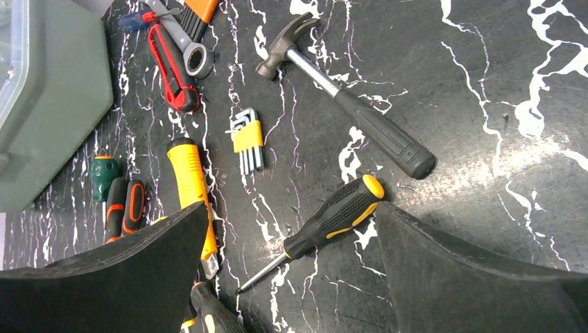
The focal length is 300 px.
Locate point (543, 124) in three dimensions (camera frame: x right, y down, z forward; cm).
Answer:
(13.0, -2.4, 15.5)

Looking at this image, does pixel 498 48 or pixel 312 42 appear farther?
pixel 312 42

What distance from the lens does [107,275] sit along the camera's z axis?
6.9cm

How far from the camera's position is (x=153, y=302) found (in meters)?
0.092

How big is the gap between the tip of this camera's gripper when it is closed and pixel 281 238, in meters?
0.101

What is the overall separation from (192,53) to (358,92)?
8.06 inches

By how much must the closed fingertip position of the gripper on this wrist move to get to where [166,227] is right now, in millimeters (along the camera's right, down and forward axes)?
(-43, 1, -44)

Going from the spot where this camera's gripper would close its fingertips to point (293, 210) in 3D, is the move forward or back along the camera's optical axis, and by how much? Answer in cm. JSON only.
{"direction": "forward", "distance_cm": 9.0}

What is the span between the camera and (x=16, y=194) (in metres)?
0.541

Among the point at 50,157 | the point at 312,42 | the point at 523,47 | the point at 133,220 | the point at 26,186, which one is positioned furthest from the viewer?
the point at 26,186

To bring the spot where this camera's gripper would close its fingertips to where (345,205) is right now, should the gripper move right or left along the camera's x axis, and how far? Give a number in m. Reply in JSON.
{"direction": "right", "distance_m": 0.034}

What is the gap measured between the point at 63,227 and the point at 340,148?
0.525m

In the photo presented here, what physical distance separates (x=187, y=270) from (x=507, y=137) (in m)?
0.176

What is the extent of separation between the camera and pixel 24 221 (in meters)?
0.628

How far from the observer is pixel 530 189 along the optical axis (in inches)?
6.10

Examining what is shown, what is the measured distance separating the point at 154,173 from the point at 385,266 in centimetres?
31.4

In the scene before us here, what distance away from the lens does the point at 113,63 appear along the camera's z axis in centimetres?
47.3

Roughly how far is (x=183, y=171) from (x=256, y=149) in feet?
0.279

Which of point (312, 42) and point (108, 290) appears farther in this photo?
point (312, 42)

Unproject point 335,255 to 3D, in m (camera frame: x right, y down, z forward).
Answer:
(0.029, 0.061, 0.213)

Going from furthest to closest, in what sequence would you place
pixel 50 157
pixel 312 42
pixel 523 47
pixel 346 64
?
pixel 50 157
pixel 312 42
pixel 346 64
pixel 523 47

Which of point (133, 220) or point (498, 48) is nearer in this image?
point (498, 48)

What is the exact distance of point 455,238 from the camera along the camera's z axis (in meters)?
0.095

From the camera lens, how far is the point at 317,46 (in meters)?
0.246

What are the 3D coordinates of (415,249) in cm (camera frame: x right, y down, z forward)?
(4.0, 2.7, 10.0)

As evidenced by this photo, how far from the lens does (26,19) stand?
1.212 feet

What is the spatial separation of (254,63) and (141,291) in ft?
0.802
